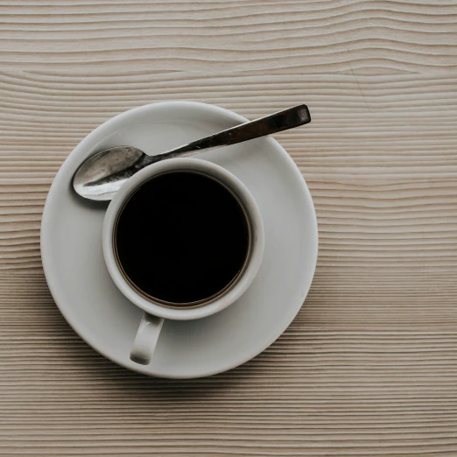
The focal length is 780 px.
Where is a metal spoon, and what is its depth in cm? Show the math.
Location: (134, 159)
Edge pixels: (74, 182), (307, 112)
Apparent span = √((307 − 74)² + (182 − 112)²) = 243 px
True span ≈ 13.0 cm
Depth = focal length × true span ÷ apparent span = 780 × 13.0 ÷ 243 = 41.7 cm
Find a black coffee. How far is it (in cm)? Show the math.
Location: (182, 238)
Edge pixels: (126, 275), (236, 200)
Apparent span = √((236 − 126)² + (275 − 200)²) = 133 px
True span ≈ 7.1 cm
Depth = focal length × true span ÷ apparent span = 780 × 7.1 ÷ 133 = 41.6 cm
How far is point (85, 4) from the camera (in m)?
0.47
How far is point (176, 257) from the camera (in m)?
0.42
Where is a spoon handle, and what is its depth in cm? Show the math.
Location: (244, 131)
Edge pixels: (155, 158), (307, 112)
Apparent span = √((307 − 155)² + (158 − 112)²) = 159 px
True span ≈ 8.5 cm
Depth = focal length × true span ÷ apparent span = 780 × 8.5 ÷ 159 = 41.7 cm
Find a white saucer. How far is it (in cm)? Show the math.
Location: (216, 330)
Edge pixels: (43, 264), (316, 233)
Apparent span = √((316 − 43)² + (264 − 233)²) = 275 px
True span ≈ 15.0 cm
Depth = focal length × true span ÷ apparent span = 780 × 15.0 ÷ 275 = 42.5 cm
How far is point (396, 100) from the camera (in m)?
0.47
